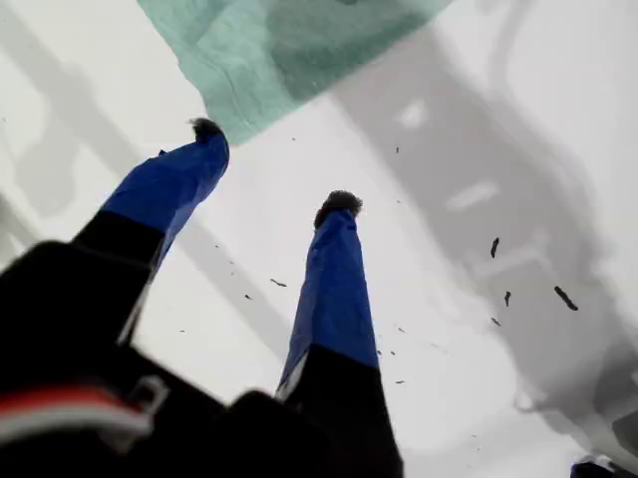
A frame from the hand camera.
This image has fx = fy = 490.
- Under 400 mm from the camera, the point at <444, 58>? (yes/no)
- yes
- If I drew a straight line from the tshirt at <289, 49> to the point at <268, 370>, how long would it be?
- 232 mm
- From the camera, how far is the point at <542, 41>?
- 186 mm
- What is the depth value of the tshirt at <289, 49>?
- 223 mm
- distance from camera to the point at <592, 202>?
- 212 mm
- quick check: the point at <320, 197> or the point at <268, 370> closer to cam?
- the point at <320, 197>
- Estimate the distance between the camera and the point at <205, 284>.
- 333 mm
